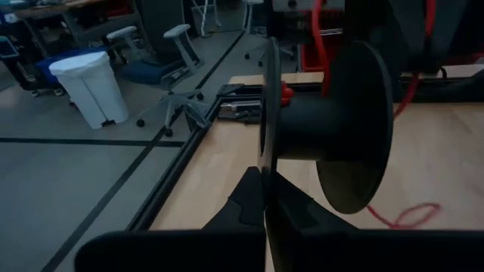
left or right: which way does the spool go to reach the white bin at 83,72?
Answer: left
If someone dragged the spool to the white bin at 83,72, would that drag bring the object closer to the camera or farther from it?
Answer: farther
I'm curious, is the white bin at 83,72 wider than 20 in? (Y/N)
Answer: N.
